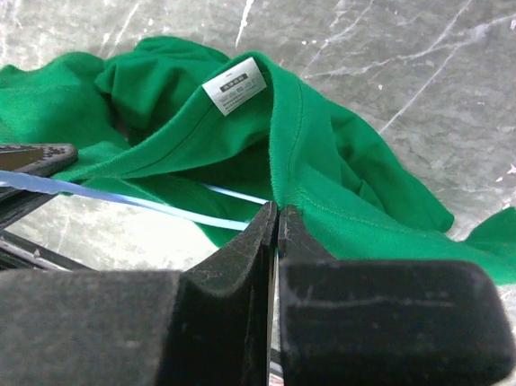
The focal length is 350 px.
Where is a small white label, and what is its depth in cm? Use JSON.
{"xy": [240, 83], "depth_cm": 19.5}
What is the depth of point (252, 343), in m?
0.062
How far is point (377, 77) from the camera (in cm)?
37.1
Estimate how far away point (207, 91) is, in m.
0.189
